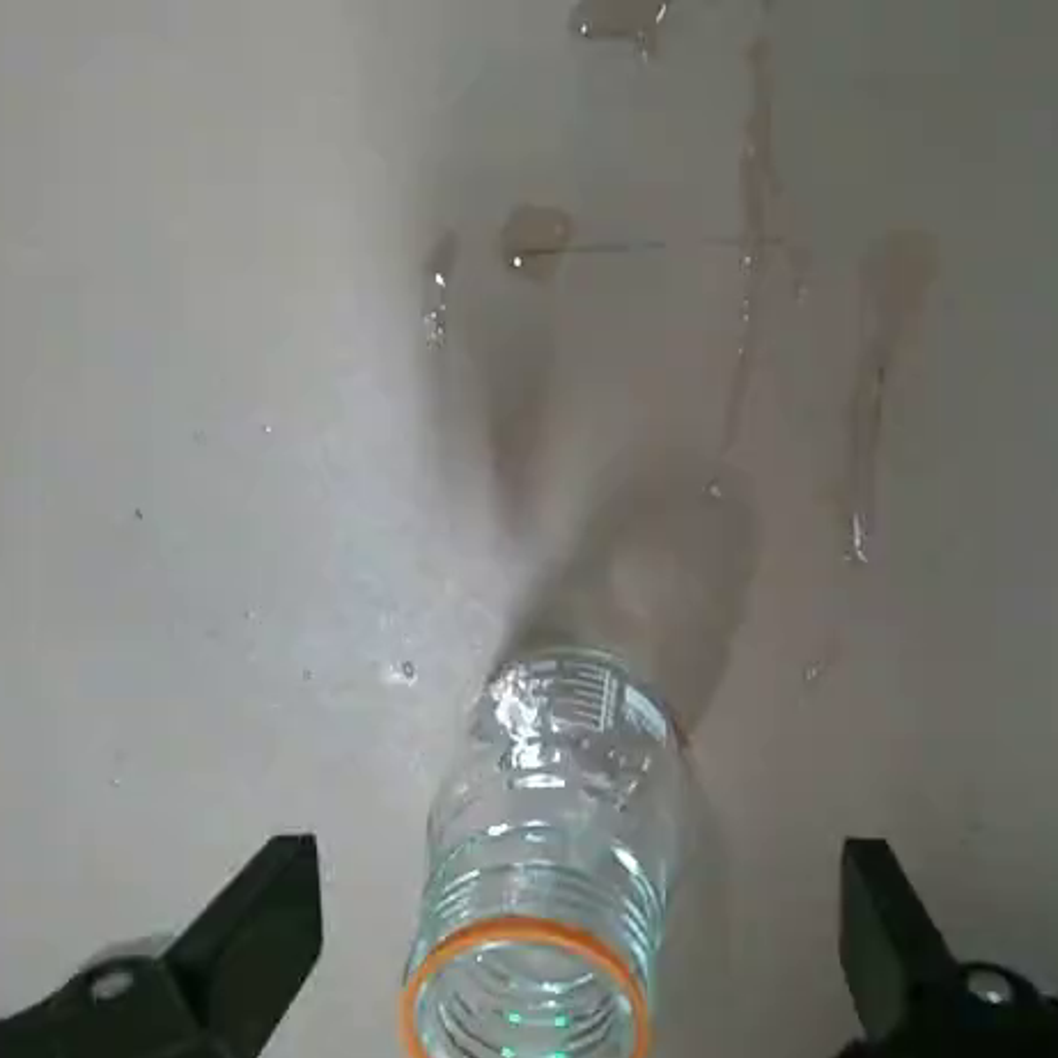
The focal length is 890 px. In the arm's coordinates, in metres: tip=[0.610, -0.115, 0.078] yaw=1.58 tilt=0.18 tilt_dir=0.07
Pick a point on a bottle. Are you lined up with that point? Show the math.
Bottle: pixel (549, 919)
Spot straight below the gripper: (601, 671)
Gap right in the picture ~ -0.006 m
Gap up in the picture ~ -0.007 m
Picture right, in the arm's axes = (cos(yaw), sin(yaw)) = (cos(1.58), sin(1.58)) = (-0.009, 1.000)
Picture up, in the arm's axes = (-sin(yaw), cos(yaw)) = (-1.000, -0.009)
Move = gap right * picture right + gap up * picture up = -0.006 * (-0.009, 1.000) + (-0.007) * (-1.000, -0.009) = (0.007, -0.006) m
Target = tip + move = (0.610, -0.115) + (0.007, -0.006) = (0.617, -0.121) m
Length of the move = sqrt(0.007**2 + (-0.006)**2) = 0.009 m
Lined up (within 0.02 m)? 0.009 < 0.02, so yes
